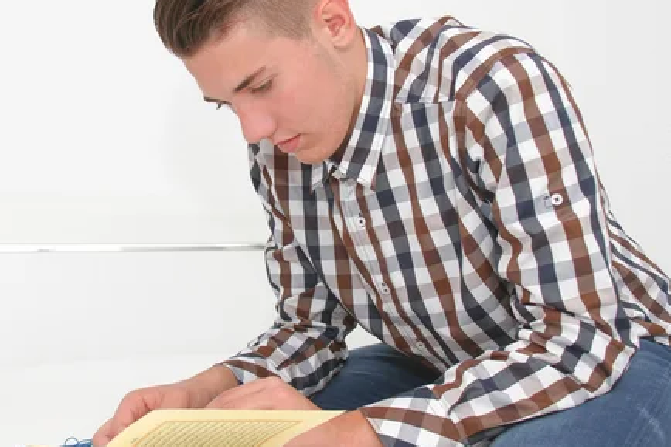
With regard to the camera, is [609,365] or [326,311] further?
[326,311]

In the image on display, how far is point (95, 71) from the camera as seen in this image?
2345 millimetres

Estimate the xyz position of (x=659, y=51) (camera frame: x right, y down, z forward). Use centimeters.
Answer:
(64, -34, 206)

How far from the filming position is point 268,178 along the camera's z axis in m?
1.45

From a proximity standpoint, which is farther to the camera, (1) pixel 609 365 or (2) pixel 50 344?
(2) pixel 50 344

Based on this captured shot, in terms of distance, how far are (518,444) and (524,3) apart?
1.44 meters

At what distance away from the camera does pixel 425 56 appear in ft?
4.19

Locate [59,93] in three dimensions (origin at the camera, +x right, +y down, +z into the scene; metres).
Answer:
(-0.62, -0.29, 2.30)

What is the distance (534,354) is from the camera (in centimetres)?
110

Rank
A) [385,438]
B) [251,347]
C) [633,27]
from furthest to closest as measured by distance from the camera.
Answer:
[633,27], [251,347], [385,438]

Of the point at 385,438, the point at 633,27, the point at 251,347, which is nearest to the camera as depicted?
the point at 385,438

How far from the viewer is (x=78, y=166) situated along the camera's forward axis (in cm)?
231

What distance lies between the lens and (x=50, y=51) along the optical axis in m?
2.30

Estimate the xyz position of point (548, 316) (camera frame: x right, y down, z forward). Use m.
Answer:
(0.23, 0.10, 1.11)

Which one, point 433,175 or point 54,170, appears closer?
point 433,175

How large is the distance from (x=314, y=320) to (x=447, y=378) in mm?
395

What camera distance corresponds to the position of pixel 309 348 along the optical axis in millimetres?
1451

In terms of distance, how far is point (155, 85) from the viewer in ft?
7.88

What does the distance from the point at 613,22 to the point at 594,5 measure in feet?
0.20

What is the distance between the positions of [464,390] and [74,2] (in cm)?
159

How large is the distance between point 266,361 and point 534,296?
1.41 feet

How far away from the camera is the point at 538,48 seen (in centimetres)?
228

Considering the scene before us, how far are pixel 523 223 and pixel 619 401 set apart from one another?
21 centimetres
